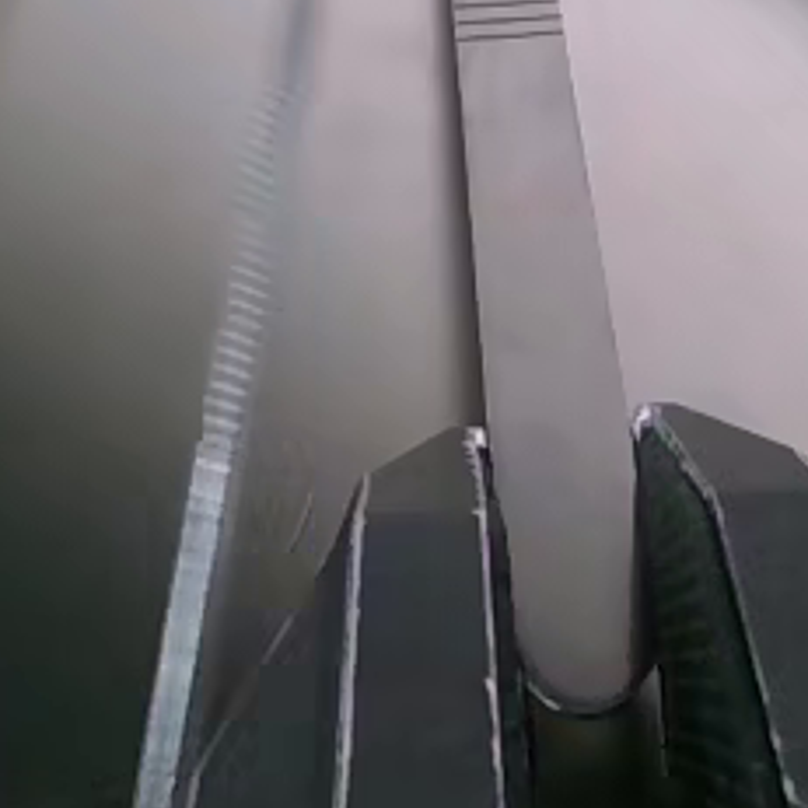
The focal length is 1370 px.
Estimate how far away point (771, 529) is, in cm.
7.4
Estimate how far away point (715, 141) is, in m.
0.14
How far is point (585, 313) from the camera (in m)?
0.10
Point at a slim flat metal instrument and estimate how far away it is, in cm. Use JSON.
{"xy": [498, 71], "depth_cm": 12.3}
